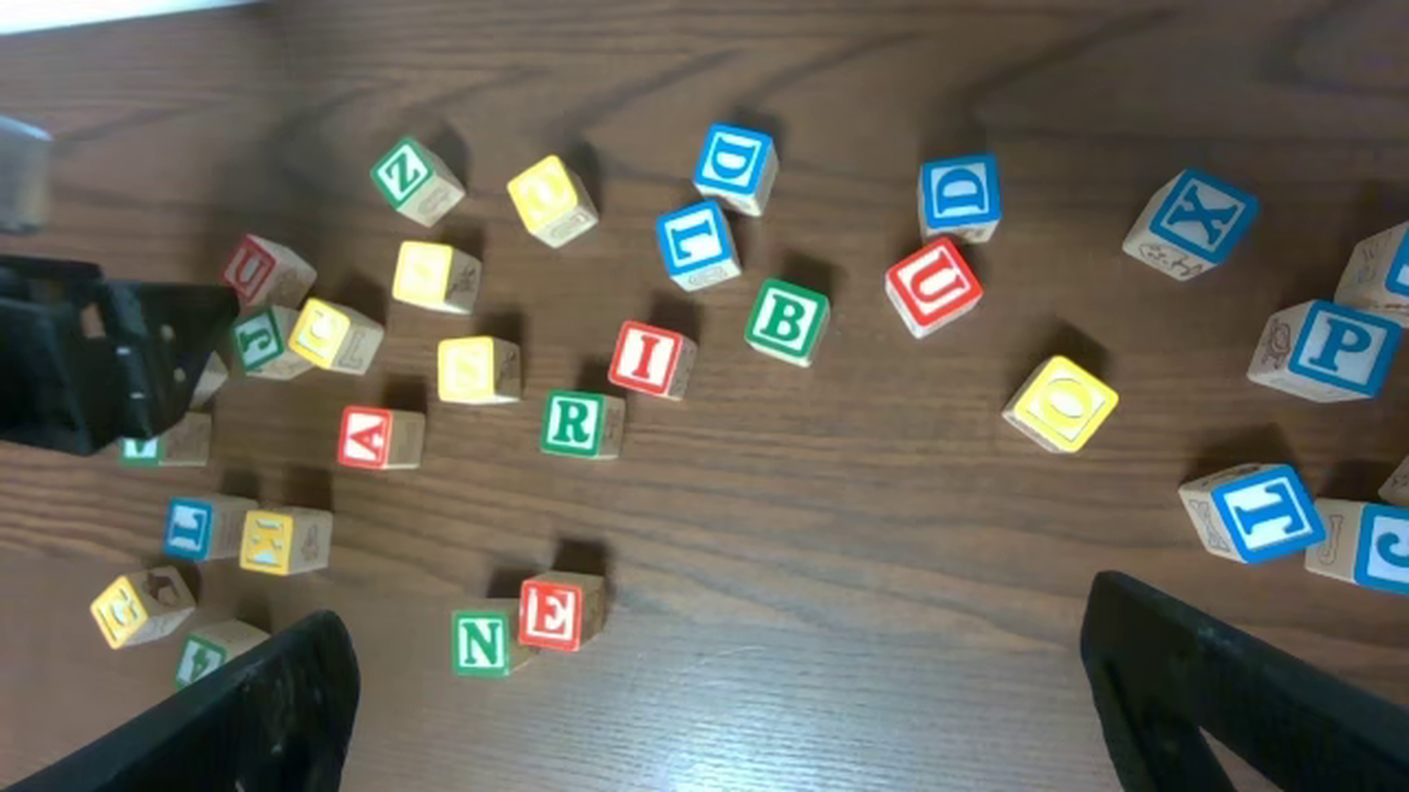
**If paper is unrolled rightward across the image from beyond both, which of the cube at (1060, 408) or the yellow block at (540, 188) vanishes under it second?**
The cube.

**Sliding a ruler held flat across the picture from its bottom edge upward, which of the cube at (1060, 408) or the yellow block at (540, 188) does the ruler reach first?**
The cube.

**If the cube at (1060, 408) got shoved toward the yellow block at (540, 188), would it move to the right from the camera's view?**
No.

